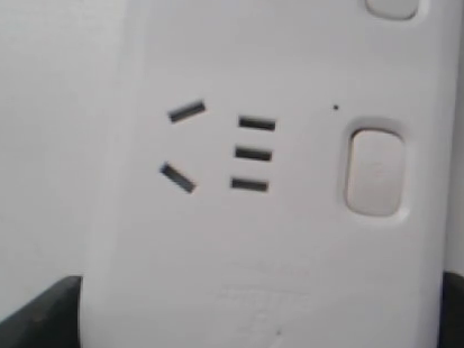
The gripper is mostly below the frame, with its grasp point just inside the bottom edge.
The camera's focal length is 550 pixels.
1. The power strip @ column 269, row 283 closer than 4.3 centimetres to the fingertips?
Yep
